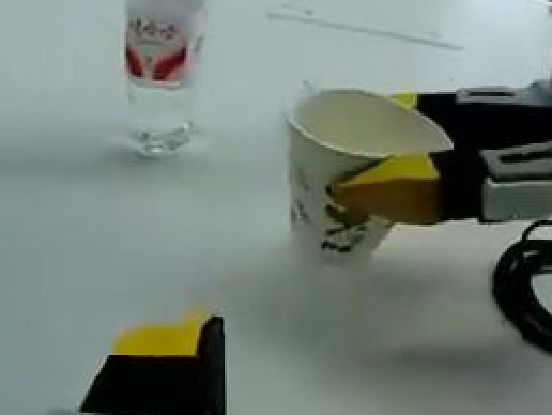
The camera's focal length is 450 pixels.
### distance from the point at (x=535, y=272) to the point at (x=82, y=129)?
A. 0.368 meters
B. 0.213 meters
A

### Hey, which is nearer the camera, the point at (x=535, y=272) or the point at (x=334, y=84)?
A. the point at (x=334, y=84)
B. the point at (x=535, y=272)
B

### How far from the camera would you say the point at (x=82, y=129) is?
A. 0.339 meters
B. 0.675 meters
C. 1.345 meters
A

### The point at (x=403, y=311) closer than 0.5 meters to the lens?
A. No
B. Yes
B

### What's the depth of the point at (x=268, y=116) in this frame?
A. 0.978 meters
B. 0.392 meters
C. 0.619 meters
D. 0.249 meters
B

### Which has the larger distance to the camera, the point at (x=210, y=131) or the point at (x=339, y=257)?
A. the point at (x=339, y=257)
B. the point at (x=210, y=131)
B

